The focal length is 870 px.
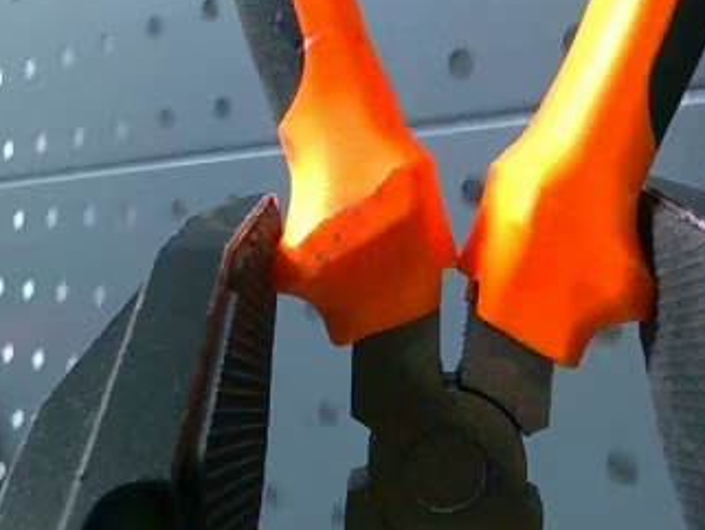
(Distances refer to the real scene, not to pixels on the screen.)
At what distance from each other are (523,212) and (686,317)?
0.02m

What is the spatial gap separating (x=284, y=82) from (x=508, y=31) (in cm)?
8.8

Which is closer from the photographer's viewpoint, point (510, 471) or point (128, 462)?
point (128, 462)

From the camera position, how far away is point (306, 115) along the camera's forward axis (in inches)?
3.35

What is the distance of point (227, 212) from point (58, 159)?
0.726ft

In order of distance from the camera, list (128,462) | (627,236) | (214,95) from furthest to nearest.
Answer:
(214,95) > (627,236) > (128,462)

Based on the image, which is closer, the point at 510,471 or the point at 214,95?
the point at 510,471

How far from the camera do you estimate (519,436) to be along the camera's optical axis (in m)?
0.09

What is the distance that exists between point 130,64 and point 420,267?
0.19 m

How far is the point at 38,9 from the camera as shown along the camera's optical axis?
0.28 m

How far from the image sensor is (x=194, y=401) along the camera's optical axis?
68 millimetres

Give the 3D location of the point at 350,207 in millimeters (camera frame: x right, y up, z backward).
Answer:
(0, 6, -85)

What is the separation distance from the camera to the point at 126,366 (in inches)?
2.77

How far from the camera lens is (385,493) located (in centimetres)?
9.4

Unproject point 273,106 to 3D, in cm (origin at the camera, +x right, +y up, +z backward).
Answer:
(-0.8, 1.6, -8.7)

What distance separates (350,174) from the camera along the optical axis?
0.277 ft

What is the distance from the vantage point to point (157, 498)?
63 mm

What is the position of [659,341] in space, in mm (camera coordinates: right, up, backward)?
(31, -8, -89)

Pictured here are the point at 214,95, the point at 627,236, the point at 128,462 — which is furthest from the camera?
the point at 214,95

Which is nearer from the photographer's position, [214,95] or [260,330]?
[260,330]

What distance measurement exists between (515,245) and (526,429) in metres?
0.02

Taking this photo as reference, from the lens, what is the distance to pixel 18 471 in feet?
0.22
